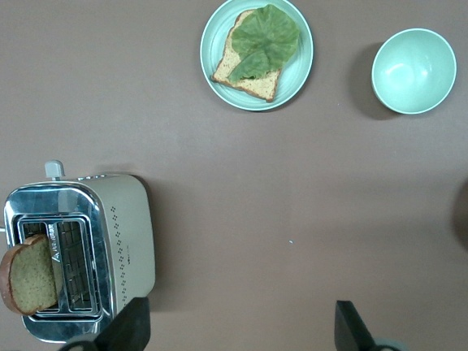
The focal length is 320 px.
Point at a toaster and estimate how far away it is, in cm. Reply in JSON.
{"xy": [94, 219], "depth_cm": 44.6}
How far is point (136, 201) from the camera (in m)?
0.553
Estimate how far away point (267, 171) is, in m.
0.598
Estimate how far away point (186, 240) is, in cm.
62.7
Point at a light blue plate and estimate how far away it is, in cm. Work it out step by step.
Location: (296, 69)
Opposite edges: (200, 55), (313, 55)
Size in pixels = 313 - 200 = 113 px
True size ≈ 19.9 cm
Depth = focal length * true size / size in pixels = 320 * 19.9 / 113 = 56.4 cm
